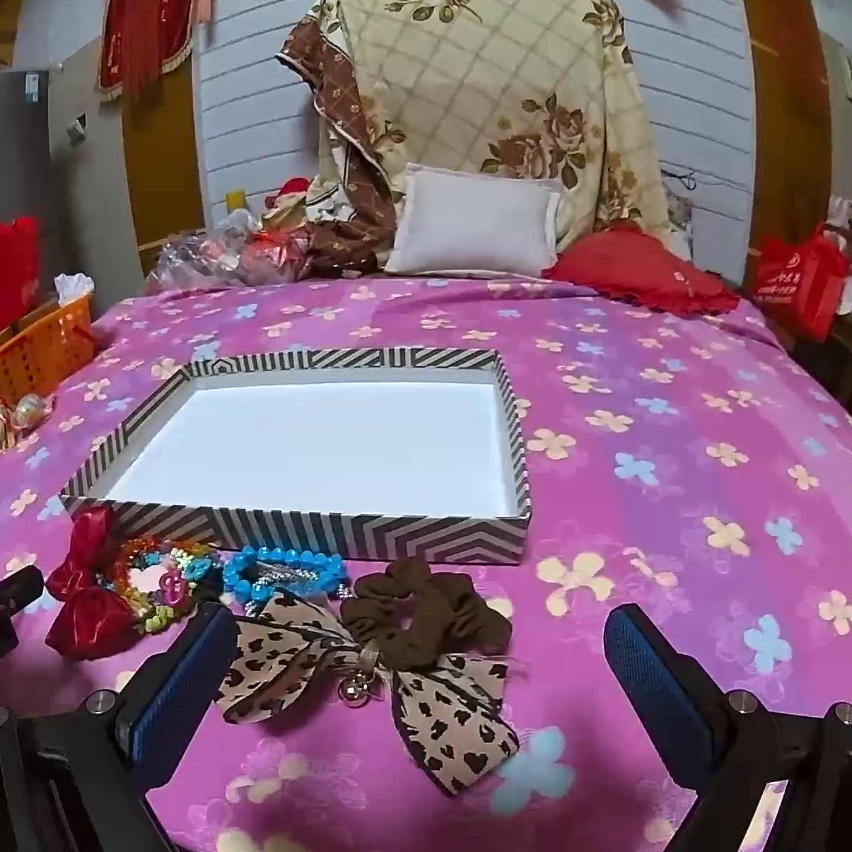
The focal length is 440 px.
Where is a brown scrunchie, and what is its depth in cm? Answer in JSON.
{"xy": [451, 618], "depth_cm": 17.1}
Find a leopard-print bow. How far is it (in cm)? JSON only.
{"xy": [451, 726], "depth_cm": 14.8}
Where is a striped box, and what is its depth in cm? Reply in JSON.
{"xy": [494, 541], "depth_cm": 23.1}
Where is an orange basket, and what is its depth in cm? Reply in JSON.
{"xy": [58, 343], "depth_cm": 51.4}
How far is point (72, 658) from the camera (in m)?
0.186
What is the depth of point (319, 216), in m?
0.965
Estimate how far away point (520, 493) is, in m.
0.247
